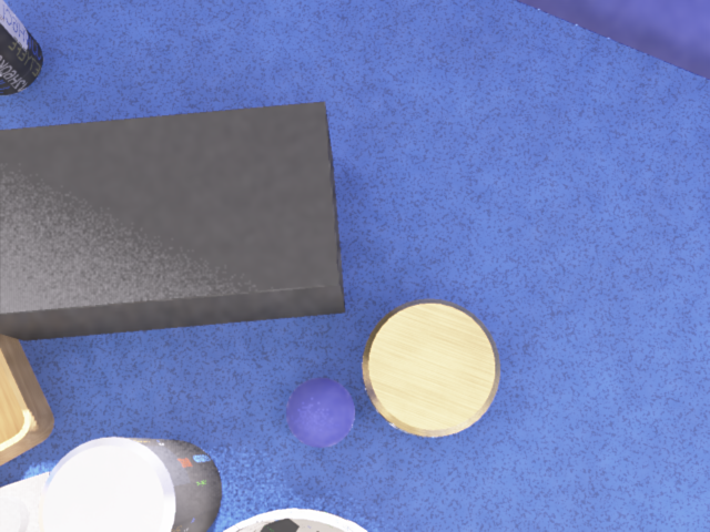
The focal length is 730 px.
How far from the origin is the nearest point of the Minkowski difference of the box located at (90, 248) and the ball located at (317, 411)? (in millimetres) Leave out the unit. 44
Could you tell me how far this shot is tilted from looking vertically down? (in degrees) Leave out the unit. 14
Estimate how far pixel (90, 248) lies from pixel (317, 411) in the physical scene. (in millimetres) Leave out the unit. 161
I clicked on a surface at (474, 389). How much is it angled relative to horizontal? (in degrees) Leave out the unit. 0
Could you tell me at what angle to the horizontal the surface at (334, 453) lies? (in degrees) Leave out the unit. 0
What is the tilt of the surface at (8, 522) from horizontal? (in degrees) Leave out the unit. 0
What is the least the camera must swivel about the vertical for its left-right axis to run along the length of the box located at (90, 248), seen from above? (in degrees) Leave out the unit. 5
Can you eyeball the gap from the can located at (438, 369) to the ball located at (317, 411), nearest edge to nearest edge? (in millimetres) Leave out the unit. 10
